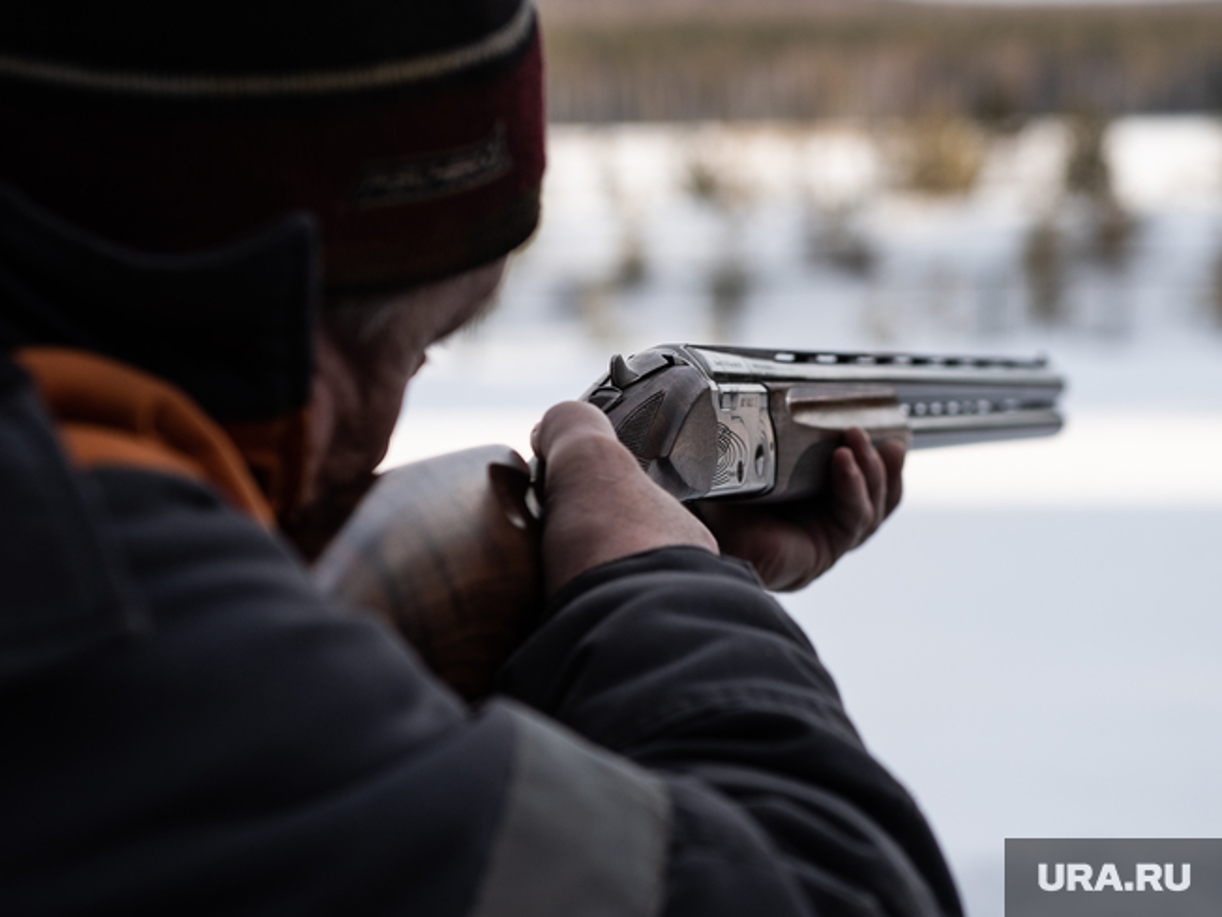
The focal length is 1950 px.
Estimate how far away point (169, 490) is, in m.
0.554
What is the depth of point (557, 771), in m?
0.567
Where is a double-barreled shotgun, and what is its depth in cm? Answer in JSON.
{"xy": [685, 447], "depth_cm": 87.1}
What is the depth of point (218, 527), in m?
0.556
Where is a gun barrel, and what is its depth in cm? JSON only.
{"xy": [806, 409], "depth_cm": 97.0}
